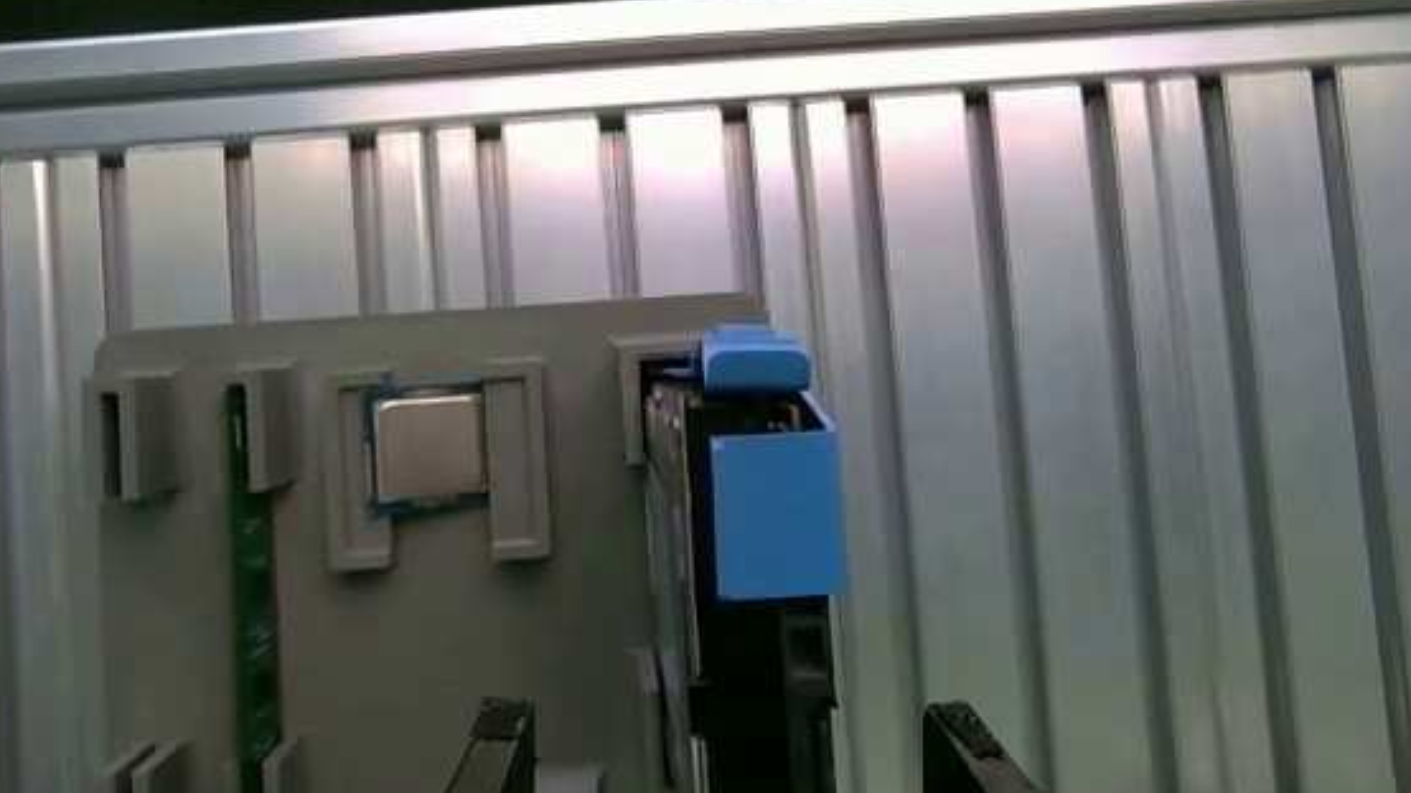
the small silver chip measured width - 3.2cm.
